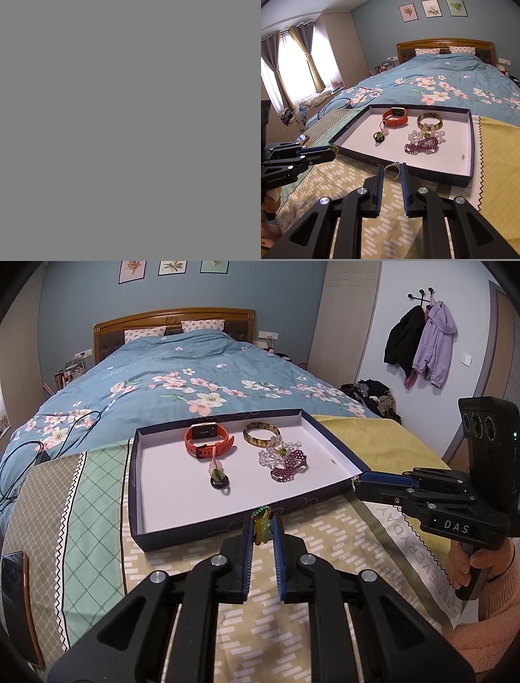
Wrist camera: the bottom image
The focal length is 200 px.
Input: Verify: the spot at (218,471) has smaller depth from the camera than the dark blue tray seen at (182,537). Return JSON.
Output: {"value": false}
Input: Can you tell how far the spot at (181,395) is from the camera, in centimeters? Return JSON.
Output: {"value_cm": 53.5}
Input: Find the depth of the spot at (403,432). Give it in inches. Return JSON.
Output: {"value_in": 18.3}
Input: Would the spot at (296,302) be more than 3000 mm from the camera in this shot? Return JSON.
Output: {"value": false}
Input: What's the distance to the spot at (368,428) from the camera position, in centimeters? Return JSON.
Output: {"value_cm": 42.8}
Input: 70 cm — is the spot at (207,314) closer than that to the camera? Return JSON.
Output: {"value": false}
